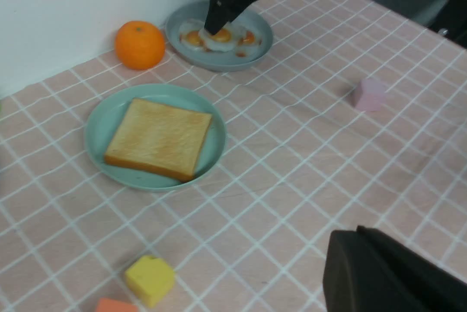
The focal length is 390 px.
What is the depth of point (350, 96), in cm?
66.8
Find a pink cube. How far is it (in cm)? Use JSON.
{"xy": [368, 94], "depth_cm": 61.5}
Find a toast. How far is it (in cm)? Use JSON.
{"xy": [155, 145], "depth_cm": 52.3}
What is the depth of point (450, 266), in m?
0.469
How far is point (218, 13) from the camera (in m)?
0.603
